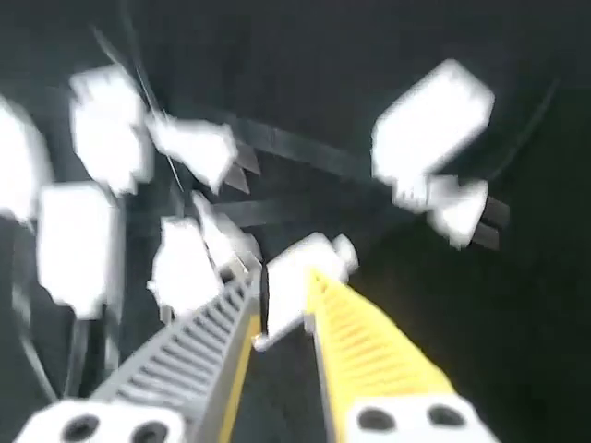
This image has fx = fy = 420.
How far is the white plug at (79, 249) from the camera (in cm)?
19.7
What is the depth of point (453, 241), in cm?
19.2
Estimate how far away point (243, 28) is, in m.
0.228
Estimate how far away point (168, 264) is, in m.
0.195
